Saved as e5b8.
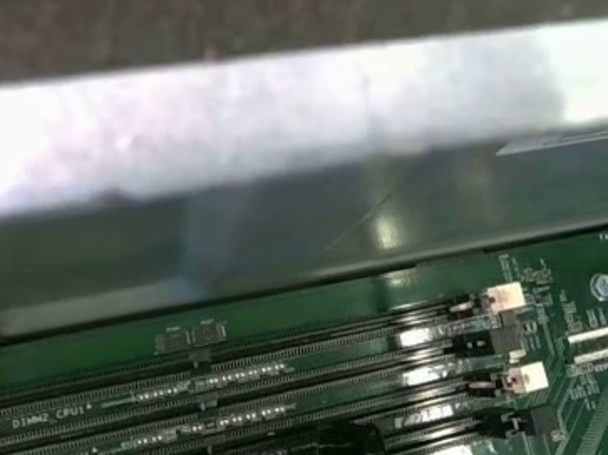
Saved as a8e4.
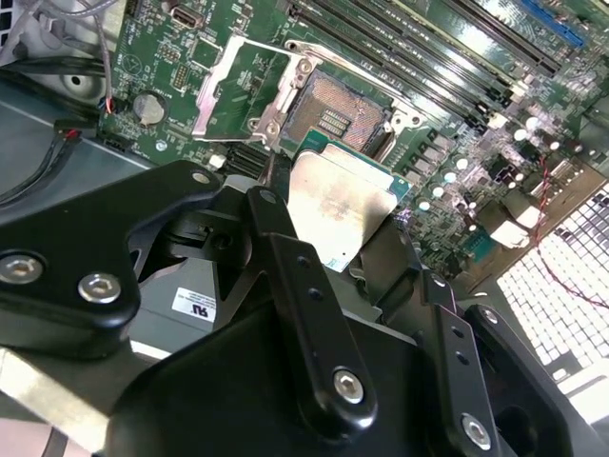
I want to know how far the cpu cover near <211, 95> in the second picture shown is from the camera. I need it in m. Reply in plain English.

Along the camera's viewing axis, the cpu cover near <211, 95> in the second picture shown is 0.20 m out.

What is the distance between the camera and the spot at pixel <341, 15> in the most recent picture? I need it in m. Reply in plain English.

From the lens, the spot at pixel <341, 15> in the most recent picture is about 0.22 m away.

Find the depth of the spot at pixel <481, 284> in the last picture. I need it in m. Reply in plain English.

From where the picture was taken, the spot at pixel <481, 284> in the last picture is about 0.30 m away.

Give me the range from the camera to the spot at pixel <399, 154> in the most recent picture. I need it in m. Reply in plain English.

In camera coordinates, the spot at pixel <399, 154> in the most recent picture has a depth of 0.27 m.

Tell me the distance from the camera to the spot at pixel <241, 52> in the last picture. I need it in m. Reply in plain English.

Seen from the camera, the spot at pixel <241, 52> in the last picture lies at a depth of 0.23 m.

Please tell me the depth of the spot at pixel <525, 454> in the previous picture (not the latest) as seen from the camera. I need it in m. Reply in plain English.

The spot at pixel <525, 454> in the previous picture (not the latest) has a depth from the camera of 0.18 m.

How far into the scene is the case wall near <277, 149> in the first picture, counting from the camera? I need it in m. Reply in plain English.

The camera depth at the case wall near <277, 149> in the first picture is 0.03 m.

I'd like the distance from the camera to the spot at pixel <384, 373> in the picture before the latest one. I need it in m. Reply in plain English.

The photo places the spot at pixel <384, 373> in the picture before the latest one at a depth of 0.17 m.

